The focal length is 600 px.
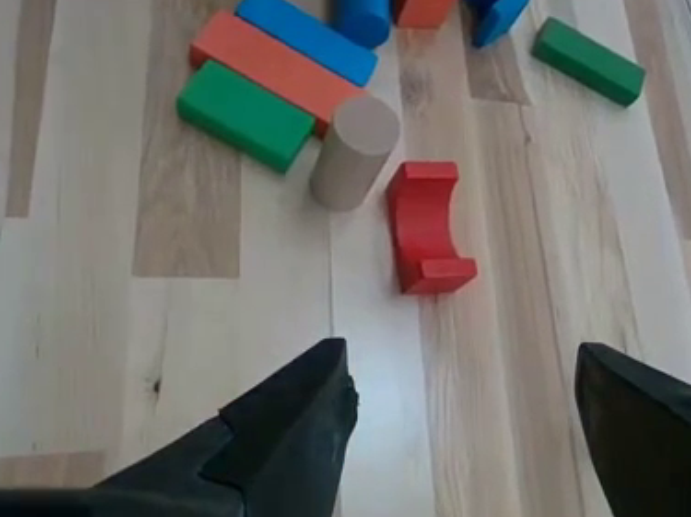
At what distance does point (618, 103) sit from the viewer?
1.236ft

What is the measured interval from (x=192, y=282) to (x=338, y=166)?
3.34 inches

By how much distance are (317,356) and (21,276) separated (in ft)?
0.70

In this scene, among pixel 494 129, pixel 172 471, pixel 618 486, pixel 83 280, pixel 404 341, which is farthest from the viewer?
pixel 494 129

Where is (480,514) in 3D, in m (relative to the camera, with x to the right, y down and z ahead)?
(0.063, 0.120, 0.273)

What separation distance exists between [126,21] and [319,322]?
185 mm

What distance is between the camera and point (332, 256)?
0.30 m

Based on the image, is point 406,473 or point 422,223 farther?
point 422,223

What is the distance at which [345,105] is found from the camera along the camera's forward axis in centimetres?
26.0

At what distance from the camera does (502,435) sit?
11.31 inches

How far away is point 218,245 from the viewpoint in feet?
0.95

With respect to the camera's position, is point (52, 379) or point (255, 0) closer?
point (52, 379)

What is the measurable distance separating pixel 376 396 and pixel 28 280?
0.16m

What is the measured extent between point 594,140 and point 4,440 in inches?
13.54

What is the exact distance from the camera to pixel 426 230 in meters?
0.30

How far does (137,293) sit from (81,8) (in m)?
0.15

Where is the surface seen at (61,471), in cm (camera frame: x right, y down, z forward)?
(-11.1, 8.4, 24.6)

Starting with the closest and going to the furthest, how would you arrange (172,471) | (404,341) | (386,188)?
(172,471)
(404,341)
(386,188)

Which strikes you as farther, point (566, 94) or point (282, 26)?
point (566, 94)

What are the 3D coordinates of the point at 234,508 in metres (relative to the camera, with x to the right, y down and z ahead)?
(-0.011, 0.025, 0.062)

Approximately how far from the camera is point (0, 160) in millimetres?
282

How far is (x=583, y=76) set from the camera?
370 millimetres

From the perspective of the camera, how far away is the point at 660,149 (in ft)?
1.22
